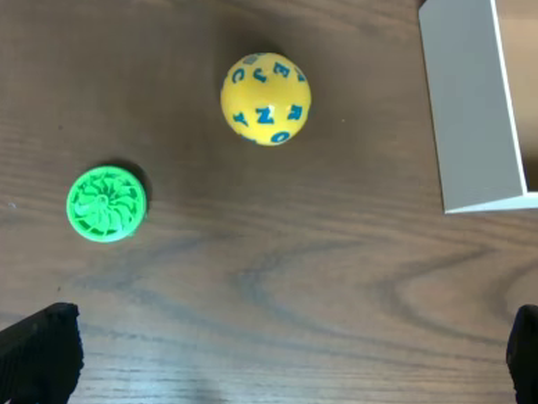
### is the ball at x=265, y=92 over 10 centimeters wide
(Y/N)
N

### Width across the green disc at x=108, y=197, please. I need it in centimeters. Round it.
5 centimeters

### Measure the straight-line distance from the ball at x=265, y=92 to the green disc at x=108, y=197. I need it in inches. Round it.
5 inches

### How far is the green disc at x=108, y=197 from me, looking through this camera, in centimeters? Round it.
31 centimeters

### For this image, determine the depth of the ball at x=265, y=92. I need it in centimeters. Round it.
30 centimeters

